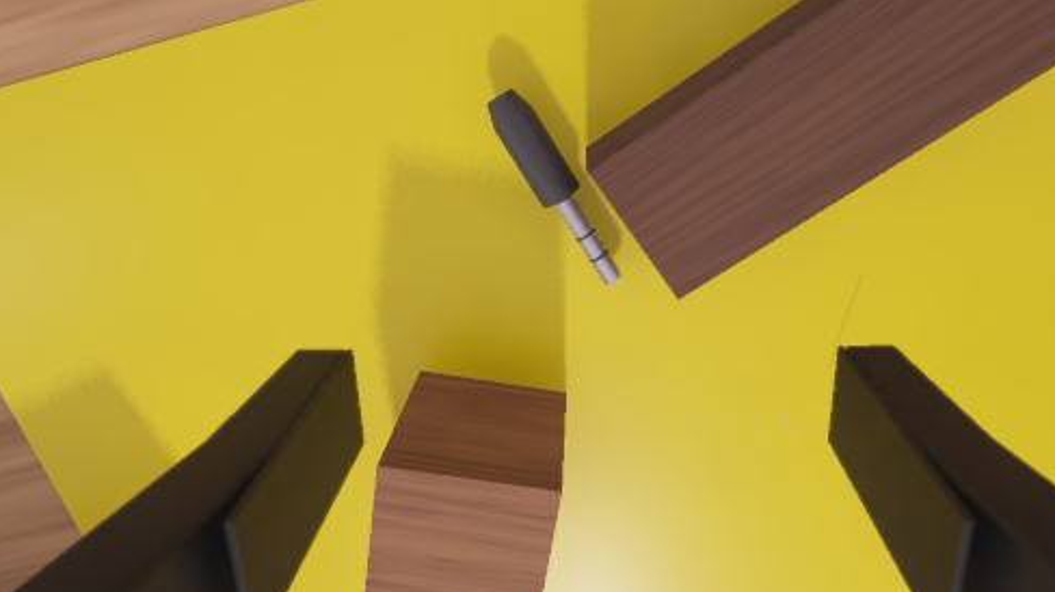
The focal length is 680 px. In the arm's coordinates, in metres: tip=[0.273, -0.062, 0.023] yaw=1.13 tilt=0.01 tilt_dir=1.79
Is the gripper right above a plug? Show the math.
Plug: pixel (548, 176)
Where the gripper would land: (589, 229)
Error right in the image ~ -0.011 m
Error up in the image ~ 0.016 m
Image right, in the arm's axes = (cos(yaw), sin(yaw)) = (cos(1.13), sin(1.13)) = (0.427, 0.904)
Image up, in the arm's axes = (-sin(yaw), cos(yaw)) = (-0.904, 0.427)
Move = error right * image right + error up * image up = -0.011 * (0.427, 0.904) + 0.016 * (-0.904, 0.427) = (-0.019, -0.003) m
New position = tip + move = (0.273, -0.062) + (-0.019, -0.003) = (0.254, -0.065) m
Length of the move = sqrt((-0.019)**2 + (-0.003)**2) = 0.019 m
Lined up (within 0.02 m)? 0.019 < 0.02, so yes
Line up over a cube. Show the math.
Cube: pixel (468, 493)
Where the gripper would land: (589, 229)
Error right in the image ~ -0.031 m
Error up in the image ~ -0.058 m
Image right, in the arm's axes = (cos(yaw), sin(yaw)) = (cos(1.13), sin(1.13)) = (0.427, 0.904)
Image up, in the arm's axes = (-sin(yaw), cos(yaw)) = (-0.904, 0.427)
Move = error right * image right + error up * image up = -0.031 * (0.427, 0.904) + (-0.058) * (-0.904, 0.427) = (0.039, -0.053) m
New position = tip + move = (0.273, -0.062) + (0.039, -0.053) = (0.312, -0.115) m
Length of the move = sqrt(0.039**2 + (-0.053)**2) = 0.066 m
Already lined up (within 0.02 m)? 0.066 >= 0.02, so no
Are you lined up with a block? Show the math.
Block: pixel (844, 85)
Where the gripper would land: (589, 229)
Error right in the image ~ 0.060 m
Error up in the image ~ 0.042 m
Image right, in the arm's axes = (cos(yaw), sin(yaw)) = (cos(1.13), sin(1.13)) = (0.427, 0.904)
Image up, in the arm's axes = (-sin(yaw), cos(yaw)) = (-0.904, 0.427)
Move = error right * image right + error up * image up = 0.060 * (0.427, 0.904) + 0.042 * (-0.904, 0.427) = (-0.012, 0.072) m
New position = tip + move = (0.273, -0.062) + (-0.012, 0.072) = (0.261, 0.010) m
Length of the move = sqrt((-0.012)**2 + 0.072**2) = 0.073 m
Lined up (within 0.02 m)? 0.073 >= 0.02, so no
